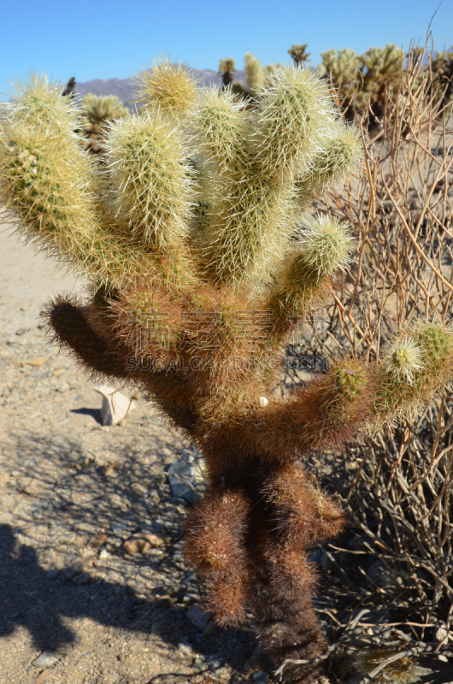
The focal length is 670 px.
Which of the small rock at pixel (x=114, y=405) and the cactus segment at pixel (x=149, y=178) is the camera farther from?
The small rock.

Point (x=37, y=380) — depth? Measure in inches.
Roughly 48 inches.

closer one? point (x=129, y=436) / point (x=285, y=495)
Point (x=285, y=495).

What distance separates the cactus segment at pixel (x=149, y=178) from point (x=129, y=436)? Measure in inches.
Roughly 22 inches.

Can you tell if point (x=230, y=182) is more than 16 inches away from the camera? True or false?
True.

